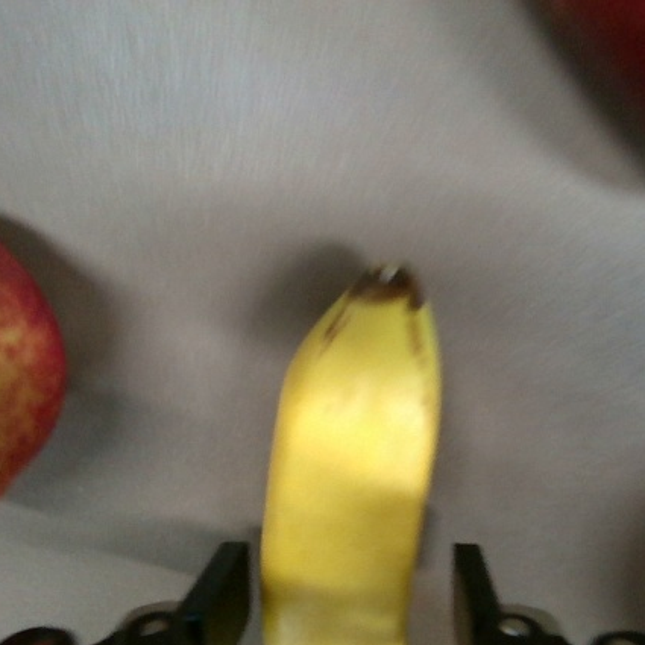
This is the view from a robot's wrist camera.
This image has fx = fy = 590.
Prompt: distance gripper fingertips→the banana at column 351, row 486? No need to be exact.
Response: The fingertips are 2 inches from the banana at column 351, row 486.

